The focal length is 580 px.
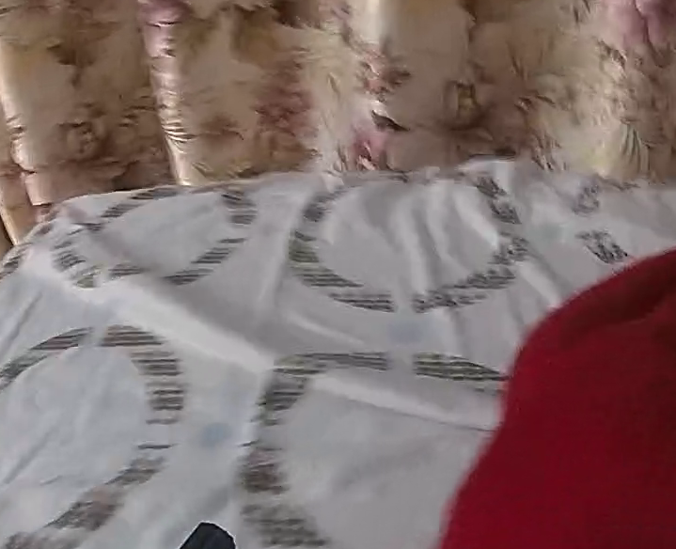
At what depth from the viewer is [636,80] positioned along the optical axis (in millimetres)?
456

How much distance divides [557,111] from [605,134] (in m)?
0.07

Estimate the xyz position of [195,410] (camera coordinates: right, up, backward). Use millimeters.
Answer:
(-73, -65, -279)

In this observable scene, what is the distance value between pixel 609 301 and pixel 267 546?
194mm

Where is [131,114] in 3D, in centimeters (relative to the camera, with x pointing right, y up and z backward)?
(-27.4, 21.1, -70.3)

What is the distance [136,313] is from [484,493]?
25.5cm

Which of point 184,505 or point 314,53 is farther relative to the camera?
point 314,53

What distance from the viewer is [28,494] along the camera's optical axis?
24.8cm

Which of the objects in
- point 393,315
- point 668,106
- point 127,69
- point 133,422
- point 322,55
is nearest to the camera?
point 133,422

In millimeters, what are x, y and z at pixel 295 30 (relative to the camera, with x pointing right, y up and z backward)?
(-57, 270, -606)

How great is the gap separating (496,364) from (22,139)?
1.899 ft

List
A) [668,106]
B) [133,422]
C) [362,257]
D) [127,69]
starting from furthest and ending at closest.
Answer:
[127,69] > [668,106] > [362,257] > [133,422]

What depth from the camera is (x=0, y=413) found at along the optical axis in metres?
0.30

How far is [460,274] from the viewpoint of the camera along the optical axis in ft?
1.12

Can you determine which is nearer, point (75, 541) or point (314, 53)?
point (75, 541)

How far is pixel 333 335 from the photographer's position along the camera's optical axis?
0.31 metres

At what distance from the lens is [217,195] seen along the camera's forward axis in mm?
472

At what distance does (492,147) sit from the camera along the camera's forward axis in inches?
24.15

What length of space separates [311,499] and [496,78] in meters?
0.49

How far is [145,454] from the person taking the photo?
0.26 m

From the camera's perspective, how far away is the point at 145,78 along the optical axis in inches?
26.96

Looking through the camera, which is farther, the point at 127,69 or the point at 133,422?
the point at 127,69

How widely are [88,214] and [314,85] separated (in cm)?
28.5
